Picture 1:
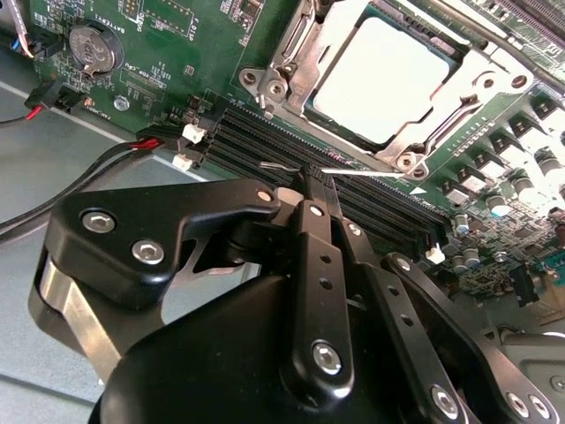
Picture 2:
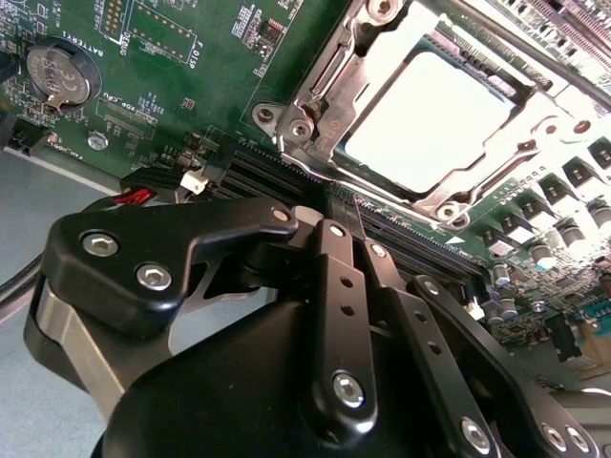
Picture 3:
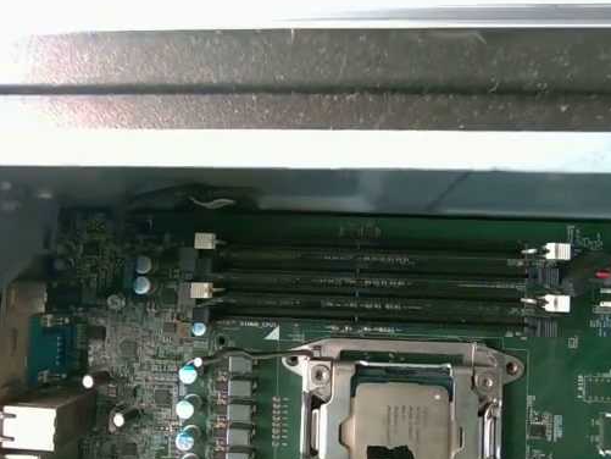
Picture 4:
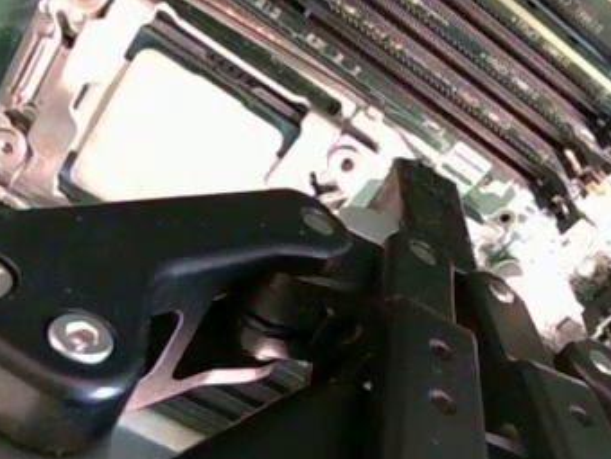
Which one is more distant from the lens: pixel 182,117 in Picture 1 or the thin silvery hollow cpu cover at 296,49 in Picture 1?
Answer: Seen from the camera, of pixel 182,117 in Picture 1 and the thin silvery hollow cpu cover at 296,49 in Picture 1 the further one is pixel 182,117 in Picture 1.
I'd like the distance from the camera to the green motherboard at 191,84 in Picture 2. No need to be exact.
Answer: The z-distance from the camera to the green motherboard at 191,84 in Picture 2 is 130 mm.
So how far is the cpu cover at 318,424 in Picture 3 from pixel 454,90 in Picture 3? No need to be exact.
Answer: The real-world distance between the cpu cover at 318,424 in Picture 3 and pixel 454,90 in Picture 3 is approximately 172 mm.
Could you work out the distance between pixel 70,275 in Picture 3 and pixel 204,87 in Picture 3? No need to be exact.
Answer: A string stretched from pixel 70,275 in Picture 3 to pixel 204,87 in Picture 3 would measure 188 mm.
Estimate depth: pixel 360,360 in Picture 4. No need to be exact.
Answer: By my estimate, pixel 360,360 in Picture 4 is 98 mm from the camera.
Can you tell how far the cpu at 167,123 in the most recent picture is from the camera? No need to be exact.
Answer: Seen from the camera, the cpu at 167,123 in the most recent picture lies at a depth of 169 mm.
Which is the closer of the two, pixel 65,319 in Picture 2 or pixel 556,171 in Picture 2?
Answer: Between pixel 65,319 in Picture 2 and pixel 556,171 in Picture 2, the one closer to the camera is pixel 65,319 in Picture 2.
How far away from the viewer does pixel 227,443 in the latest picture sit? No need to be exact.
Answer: Seen from the camera, pixel 227,443 in the latest picture lies at a depth of 74 mm.
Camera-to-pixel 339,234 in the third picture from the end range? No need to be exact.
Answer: The range from the camera to pixel 339,234 in the third picture from the end is 122 mm.
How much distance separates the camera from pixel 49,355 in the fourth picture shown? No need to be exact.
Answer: The image puts pixel 49,355 in the fourth picture shown at a depth of 71 mm.
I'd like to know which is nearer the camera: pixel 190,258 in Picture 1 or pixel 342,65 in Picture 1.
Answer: Of pixel 190,258 in Picture 1 and pixel 342,65 in Picture 1, the lower depth value goes to pixel 190,258 in Picture 1.
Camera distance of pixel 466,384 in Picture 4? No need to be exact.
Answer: By my estimate, pixel 466,384 in Picture 4 is 88 mm from the camera.
